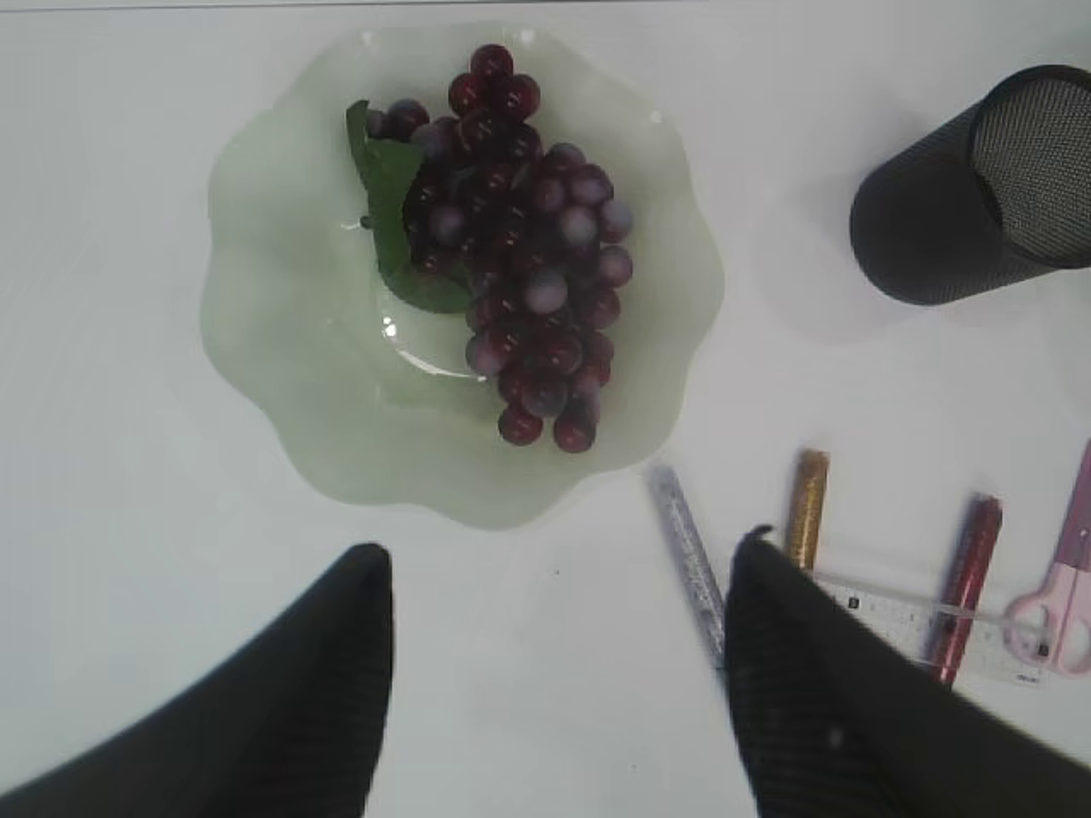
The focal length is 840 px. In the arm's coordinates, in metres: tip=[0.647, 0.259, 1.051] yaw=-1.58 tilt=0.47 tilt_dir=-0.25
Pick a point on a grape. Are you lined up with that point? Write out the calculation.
Grape: at (517, 425)
Spot straight below the gripper: (485, 504)
Offset right in the picture ≈ 0.012 m
Offset up in the picture ≈ 0.032 m
Picture right, in the arm's axes = (cos(yaw), sin(yaw)) = (cos(-1.58), sin(-1.58)) = (-0.009, -1.000)
Picture up, in the arm's axes = (-sin(yaw), cos(yaw)) = (1.000, -0.009)
Move = offset right · picture right + offset up · picture up = 0.012 · (-0.009, -1.000) + 0.032 · (1.000, -0.009) = (0.032, -0.012) m
New position = tip + move = (0.647, 0.259) + (0.032, -0.012) = (0.679, 0.247) m
Length of the move = √(0.032² + (-0.012)²) = 0.034 m
Lined up (within 0.02 m)? 0.034 ≥ 0.02, so no
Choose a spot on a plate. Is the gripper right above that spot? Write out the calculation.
Plate: at (377, 408)
Spot straight below the gripper: (485, 504)
Offset right in the picture ≈ -0.048 m
Offset up in the picture ≈ 0.041 m
Picture right, in the arm's axes = (cos(yaw), sin(yaw)) = (cos(-1.58), sin(-1.58)) = (-0.009, -1.000)
Picture up, in the arm's axes = (-sin(yaw), cos(yaw)) = (1.000, -0.009)
Move = offset right · picture right + offset up · picture up = -0.048 · (-0.009, -1.000) + 0.041 · (1.000, -0.009) = (0.041, 0.048) m
New position = tip + move = (0.647, 0.259) + (0.041, 0.048) = (0.688, 0.307) m
Length of the move = √(0.041² + 0.048²) = 0.063 m
Lined up (within 0.02 m)? 0.063 ≥ 0.02, so no
